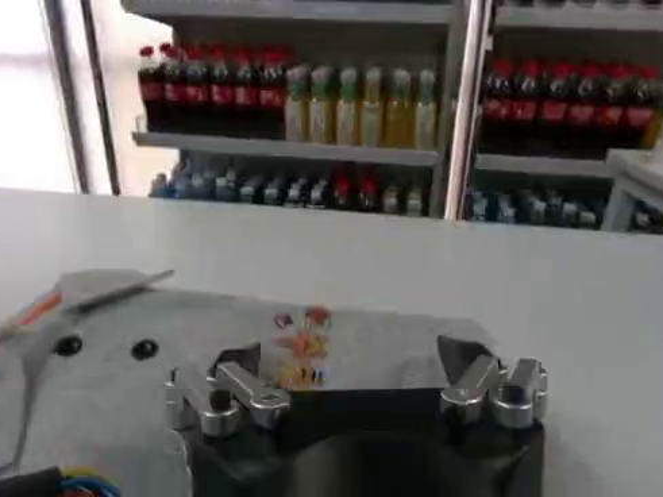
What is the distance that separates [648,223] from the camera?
118.2 cm

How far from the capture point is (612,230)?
1032 millimetres

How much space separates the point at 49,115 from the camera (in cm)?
206.7

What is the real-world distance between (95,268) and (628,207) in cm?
108.6

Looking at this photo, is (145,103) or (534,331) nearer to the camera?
(534,331)

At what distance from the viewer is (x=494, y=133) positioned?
120.9 centimetres

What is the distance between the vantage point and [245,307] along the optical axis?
0.33 meters

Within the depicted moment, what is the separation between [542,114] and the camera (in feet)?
3.79

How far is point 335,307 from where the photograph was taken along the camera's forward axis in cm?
32.9

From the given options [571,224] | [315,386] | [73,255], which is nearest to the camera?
[315,386]

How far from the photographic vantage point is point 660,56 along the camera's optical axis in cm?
132.4

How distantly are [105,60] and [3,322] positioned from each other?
1.97 m

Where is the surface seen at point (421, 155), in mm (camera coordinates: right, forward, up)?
(246, 1214, 251)

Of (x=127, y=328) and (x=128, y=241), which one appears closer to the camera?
(x=127, y=328)

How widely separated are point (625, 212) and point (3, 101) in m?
2.50

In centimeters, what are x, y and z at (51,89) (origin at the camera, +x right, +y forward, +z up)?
(-124.8, 201.8, 70.7)

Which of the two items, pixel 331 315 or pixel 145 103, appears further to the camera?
pixel 145 103

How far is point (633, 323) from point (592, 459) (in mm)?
158

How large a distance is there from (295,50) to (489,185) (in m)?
0.76

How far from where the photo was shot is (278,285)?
356mm

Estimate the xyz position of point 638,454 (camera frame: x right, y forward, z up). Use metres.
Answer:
(0.151, 0.213, -0.102)

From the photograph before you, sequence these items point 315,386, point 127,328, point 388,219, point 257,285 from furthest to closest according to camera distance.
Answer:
1. point 388,219
2. point 257,285
3. point 127,328
4. point 315,386

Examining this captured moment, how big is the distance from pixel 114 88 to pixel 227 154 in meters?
0.79
